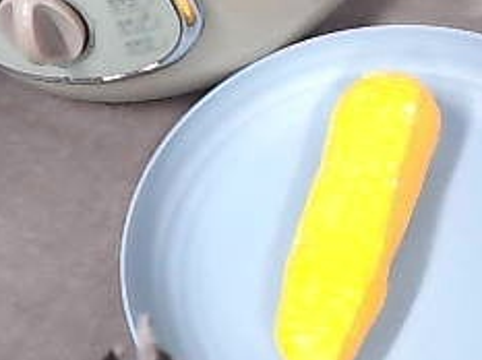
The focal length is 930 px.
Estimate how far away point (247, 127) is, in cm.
41.6
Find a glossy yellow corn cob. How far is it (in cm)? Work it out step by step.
Location: (381, 141)
Opposite edges: (303, 213), (397, 244)
Size in the image = √((397 - 303)² + (244 - 213)²) = 99 px
True size ≈ 3.6 cm
Distance from the camera = focal length · true size / size in the image = 930 · 3.6 / 99 = 33.8 cm
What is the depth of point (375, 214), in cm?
34.4
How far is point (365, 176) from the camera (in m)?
0.352
